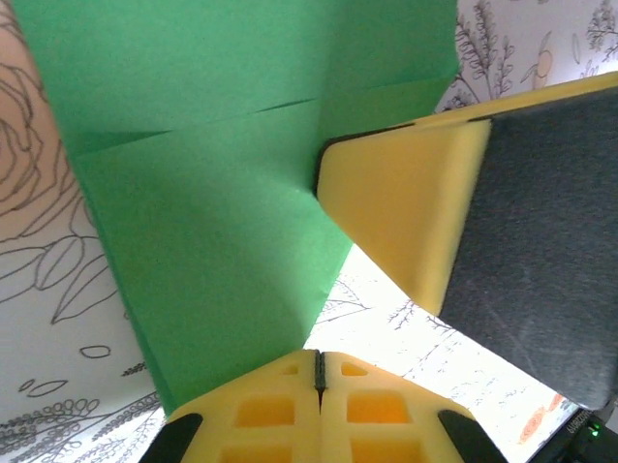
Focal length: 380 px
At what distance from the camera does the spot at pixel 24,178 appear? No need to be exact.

Depth: 0.06 m.

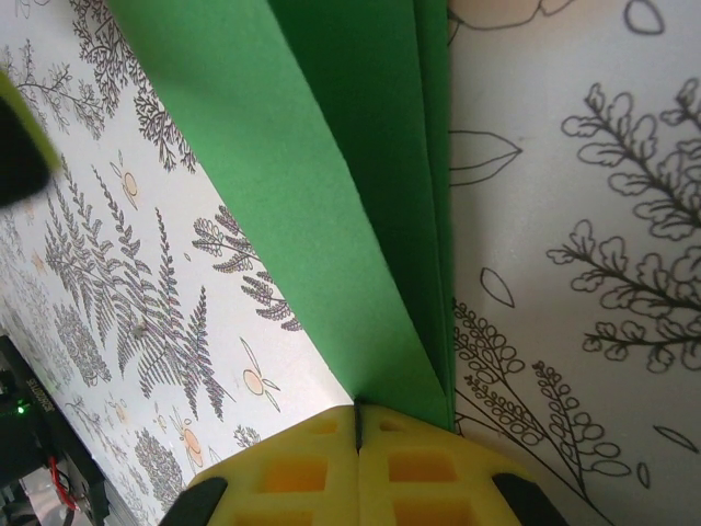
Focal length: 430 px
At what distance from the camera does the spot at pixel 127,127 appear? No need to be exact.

Depth: 0.13 m.

